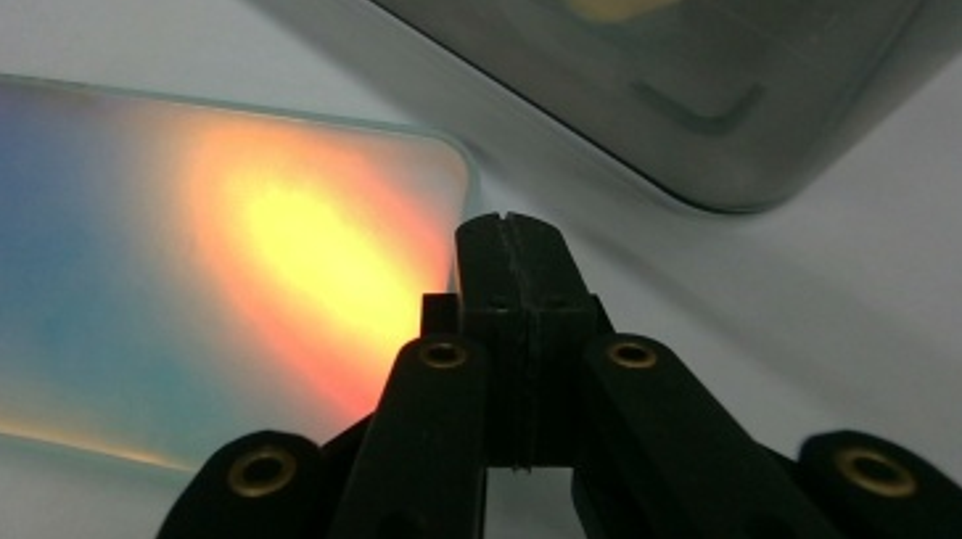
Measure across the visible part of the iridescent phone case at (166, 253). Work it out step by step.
True size ≈ 7.8 cm
Opposite edges: (140, 460), (186, 104)
Apparent size = sqrt((186 - 140)^2 + (460 - 104)^2) = 359 px
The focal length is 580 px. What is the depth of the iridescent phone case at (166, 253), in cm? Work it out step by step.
Distance = focal length * true size / apparent size = 580 * 7.8 / 359 = 12.6 cm
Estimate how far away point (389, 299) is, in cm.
10.5
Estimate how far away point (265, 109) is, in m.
0.133
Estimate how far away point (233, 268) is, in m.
0.117
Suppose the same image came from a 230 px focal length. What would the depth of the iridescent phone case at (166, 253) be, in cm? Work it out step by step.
Distance = focal length * true size / apparent size = 230 * 7.8 / 359 = 5.0 cm
